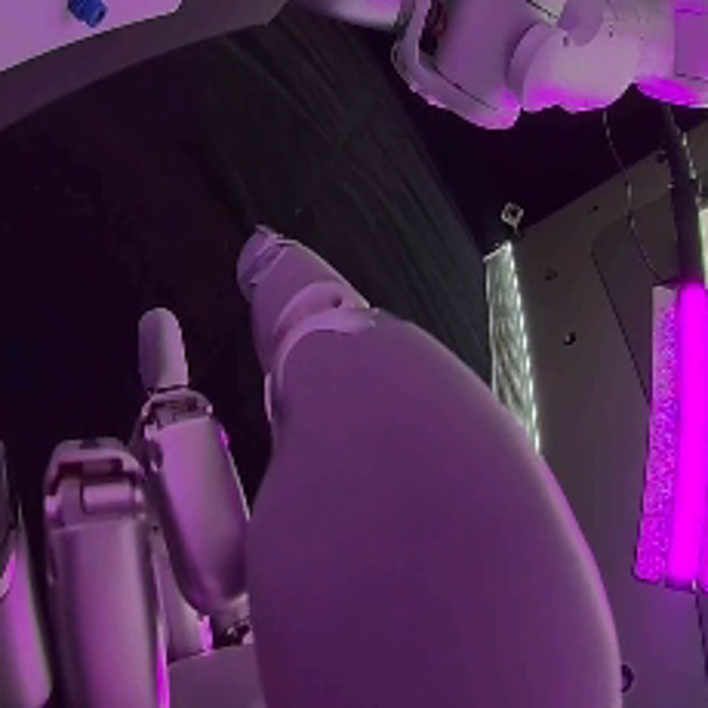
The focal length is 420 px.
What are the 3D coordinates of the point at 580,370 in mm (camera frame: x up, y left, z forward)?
(-48, -1104, 1891)

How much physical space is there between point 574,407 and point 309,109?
60.36 inches

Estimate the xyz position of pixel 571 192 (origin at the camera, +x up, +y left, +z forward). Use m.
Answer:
(0.900, -1.515, 2.652)

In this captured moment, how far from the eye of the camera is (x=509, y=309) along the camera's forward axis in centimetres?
253.6

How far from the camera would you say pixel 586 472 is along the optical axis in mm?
1583

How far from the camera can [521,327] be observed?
237.0 centimetres

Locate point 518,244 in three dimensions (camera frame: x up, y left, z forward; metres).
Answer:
(0.629, -1.184, 2.864)

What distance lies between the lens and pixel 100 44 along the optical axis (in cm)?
29.4

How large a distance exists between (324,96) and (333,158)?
0.30 meters

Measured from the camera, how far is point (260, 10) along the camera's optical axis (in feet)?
1.95

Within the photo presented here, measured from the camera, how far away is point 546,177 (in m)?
2.67

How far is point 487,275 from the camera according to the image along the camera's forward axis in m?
2.90

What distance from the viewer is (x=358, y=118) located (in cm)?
187.0

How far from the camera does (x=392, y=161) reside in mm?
2048
